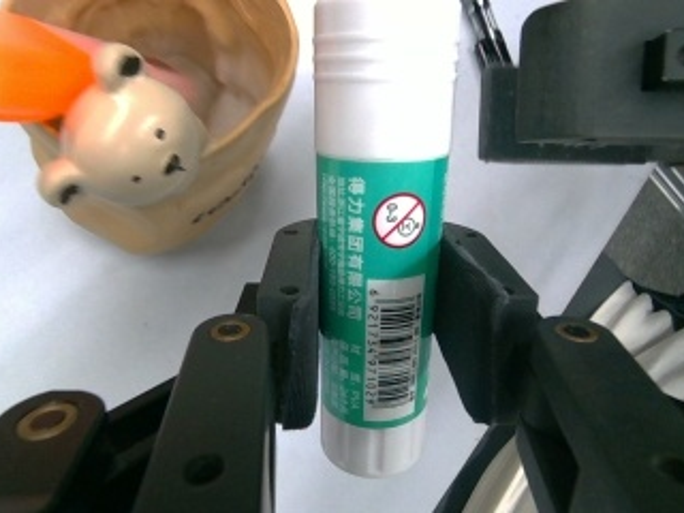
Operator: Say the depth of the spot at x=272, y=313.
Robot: Around 3.1in.
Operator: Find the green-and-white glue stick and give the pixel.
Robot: x=381, y=214
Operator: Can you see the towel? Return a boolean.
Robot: False
